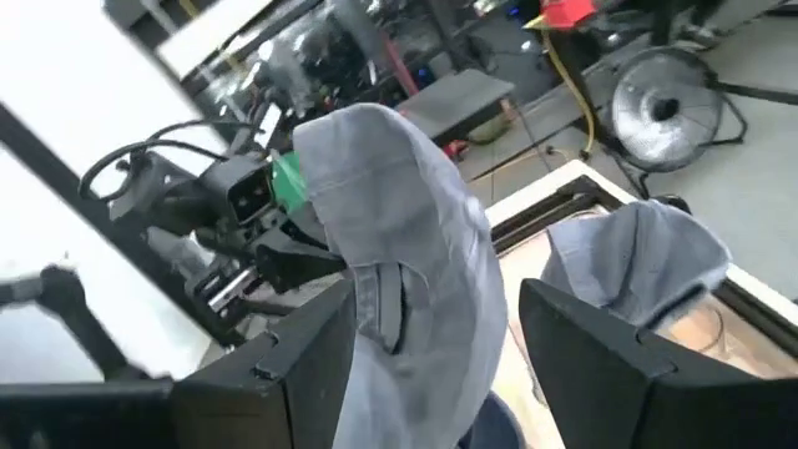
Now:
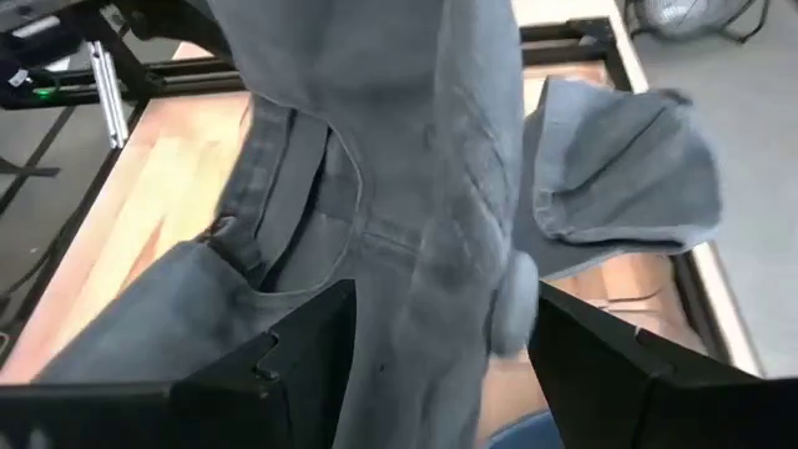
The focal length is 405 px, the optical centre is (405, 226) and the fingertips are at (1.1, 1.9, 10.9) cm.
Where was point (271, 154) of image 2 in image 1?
[372, 297]
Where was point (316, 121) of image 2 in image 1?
[391, 265]
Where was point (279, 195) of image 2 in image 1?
[384, 316]
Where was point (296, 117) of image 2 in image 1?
[379, 268]
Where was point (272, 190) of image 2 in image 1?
[380, 316]
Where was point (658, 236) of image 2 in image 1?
[686, 289]
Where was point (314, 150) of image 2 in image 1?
[395, 284]
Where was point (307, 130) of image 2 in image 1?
[388, 274]
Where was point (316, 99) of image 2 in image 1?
[387, 248]
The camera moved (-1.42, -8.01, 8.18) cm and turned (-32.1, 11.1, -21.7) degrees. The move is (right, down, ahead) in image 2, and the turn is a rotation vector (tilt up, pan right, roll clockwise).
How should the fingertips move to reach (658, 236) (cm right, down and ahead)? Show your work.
Same point in image 1: (686, 289)
Lens distortion: small
Without the rotation = (686, 289) rotated by (32.1, -11.1, 21.7) degrees = (587, 144)
Disparity in y = 144 - 236 = -92 px
Pixels from centre = 144 - 226 = -82 px
Depth = (focal length * move down - pixels from centre * move ahead) / disparity = (405 * (-8.01) - (-82) * 8.18) / (-92) = (-3244.05 - (-670.76)) / (-92) = -2573.29 / (-92) = 28.0 cm
Right of the camera: about 17.8 cm
Down from the camera: about 0.7 cm
From the fingertips = (right, down, depth) - fingertips = (17.8, 0.7, 28.0) - (1.1, 1.9, 10.9) = (16.7, -1.2, 17.1) cm
Between the fingers? no
